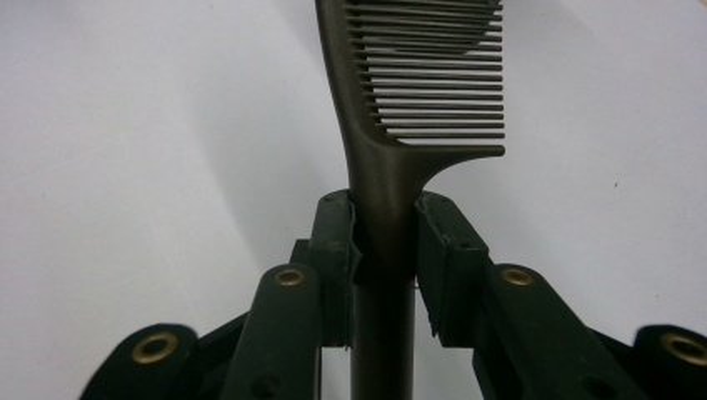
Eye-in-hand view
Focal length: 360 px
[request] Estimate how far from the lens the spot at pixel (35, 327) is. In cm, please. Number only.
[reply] 15.5
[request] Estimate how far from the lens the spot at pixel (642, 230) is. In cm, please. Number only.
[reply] 18.7
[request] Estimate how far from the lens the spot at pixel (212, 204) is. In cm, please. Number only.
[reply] 18.0
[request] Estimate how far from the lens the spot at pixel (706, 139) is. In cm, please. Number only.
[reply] 20.9
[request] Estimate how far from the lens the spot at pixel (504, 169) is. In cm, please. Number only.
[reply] 19.6
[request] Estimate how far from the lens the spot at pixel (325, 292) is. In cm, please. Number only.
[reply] 7.3
